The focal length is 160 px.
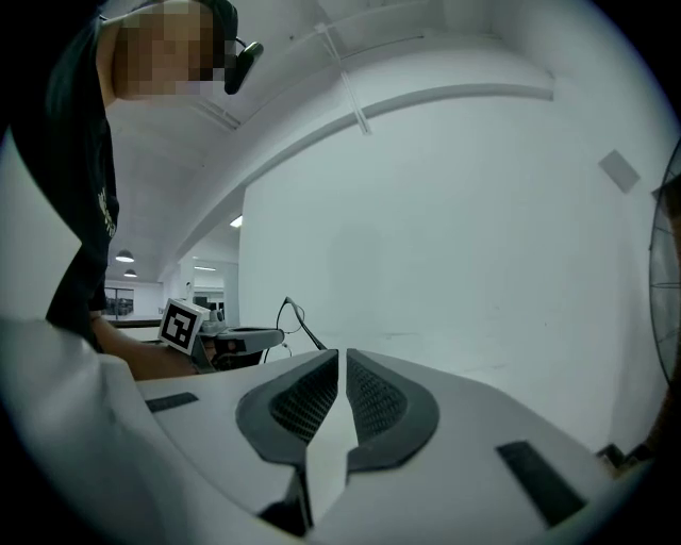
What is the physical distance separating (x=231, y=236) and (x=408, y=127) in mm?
4825

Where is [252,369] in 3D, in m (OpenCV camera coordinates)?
(-0.049, 0.054, 0.073)

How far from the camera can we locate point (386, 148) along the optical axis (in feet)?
2.12

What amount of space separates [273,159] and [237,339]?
3.994 feet

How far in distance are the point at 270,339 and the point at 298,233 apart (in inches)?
26.22

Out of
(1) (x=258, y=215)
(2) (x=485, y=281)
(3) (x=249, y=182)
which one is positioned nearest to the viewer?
(2) (x=485, y=281)

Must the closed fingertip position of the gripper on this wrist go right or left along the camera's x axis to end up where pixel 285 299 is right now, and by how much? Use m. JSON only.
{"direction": "left", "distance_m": 0.287}

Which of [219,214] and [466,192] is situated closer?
[466,192]

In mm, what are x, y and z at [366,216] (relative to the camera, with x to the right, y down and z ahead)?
(104, -231, 660)

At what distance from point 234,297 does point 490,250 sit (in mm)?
5548

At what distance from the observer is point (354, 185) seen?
2.297ft

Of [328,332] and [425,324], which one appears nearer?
[425,324]

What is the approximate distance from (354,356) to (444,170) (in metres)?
0.75

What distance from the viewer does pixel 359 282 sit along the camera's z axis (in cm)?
64.6

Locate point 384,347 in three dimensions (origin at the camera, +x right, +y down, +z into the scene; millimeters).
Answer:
(163, 294, 569)

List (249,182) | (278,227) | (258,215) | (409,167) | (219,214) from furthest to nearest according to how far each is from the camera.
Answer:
(219,214) > (249,182) > (258,215) > (278,227) > (409,167)

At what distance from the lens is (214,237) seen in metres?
3.78

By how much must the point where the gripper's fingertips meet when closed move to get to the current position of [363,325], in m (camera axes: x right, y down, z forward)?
(0.092, 0.164, 0.512)

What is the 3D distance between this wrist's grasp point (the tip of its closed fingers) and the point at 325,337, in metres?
0.64

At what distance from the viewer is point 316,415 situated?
0.08 meters

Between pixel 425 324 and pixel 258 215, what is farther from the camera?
pixel 258 215

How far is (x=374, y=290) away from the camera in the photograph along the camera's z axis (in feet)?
2.02

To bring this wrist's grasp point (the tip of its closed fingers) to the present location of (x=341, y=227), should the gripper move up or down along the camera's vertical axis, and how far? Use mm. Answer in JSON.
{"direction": "up", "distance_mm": 250}

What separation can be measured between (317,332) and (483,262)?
28.65 inches

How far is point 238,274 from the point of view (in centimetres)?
105.9

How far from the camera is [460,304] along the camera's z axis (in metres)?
0.47

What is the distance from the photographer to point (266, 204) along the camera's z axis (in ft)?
3.25
